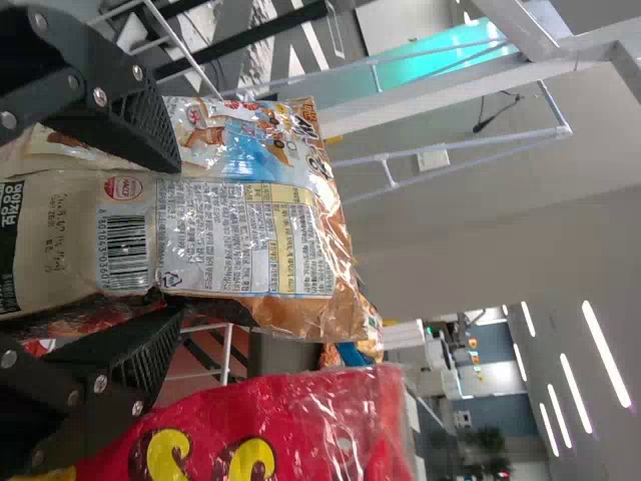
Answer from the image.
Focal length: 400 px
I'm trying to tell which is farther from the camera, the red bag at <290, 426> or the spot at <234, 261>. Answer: The spot at <234, 261>
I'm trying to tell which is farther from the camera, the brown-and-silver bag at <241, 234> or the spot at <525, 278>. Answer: The spot at <525, 278>
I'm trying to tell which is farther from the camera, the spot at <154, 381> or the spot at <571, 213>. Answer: The spot at <571, 213>
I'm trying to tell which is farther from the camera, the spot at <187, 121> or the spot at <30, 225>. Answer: The spot at <187, 121>
